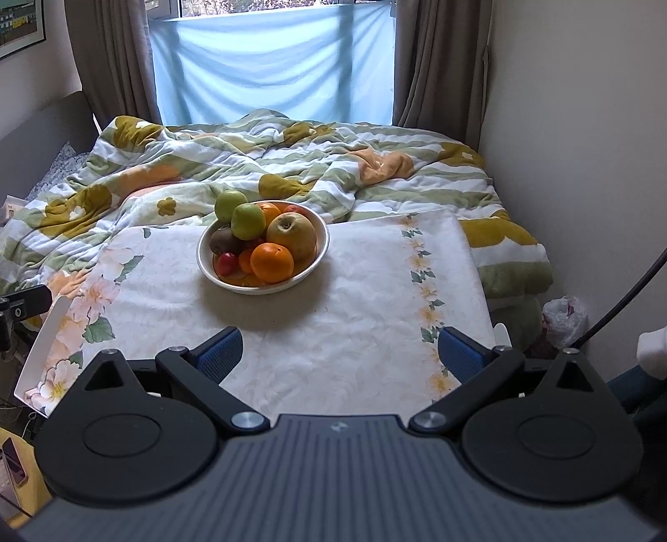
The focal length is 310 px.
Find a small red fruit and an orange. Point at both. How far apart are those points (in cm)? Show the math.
Small red fruit: at (225, 264), depth ≈ 41.4 cm
Orange: at (272, 262), depth ≈ 37.5 cm
Difference in the image plane ≈ 7.5 cm
Depth difference = 41.4 - 37.5 = 3.9 cm
Distance = √(difference in the image plane² + depth difference²) = √(7.5² + 3.9²) = 8.5 cm
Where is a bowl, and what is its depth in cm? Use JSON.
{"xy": [204, 257], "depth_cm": 42.9}
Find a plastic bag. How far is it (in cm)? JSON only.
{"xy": [563, 317], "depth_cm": 67.1}
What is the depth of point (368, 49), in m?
1.299
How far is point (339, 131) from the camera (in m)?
1.202
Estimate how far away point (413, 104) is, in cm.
132.5
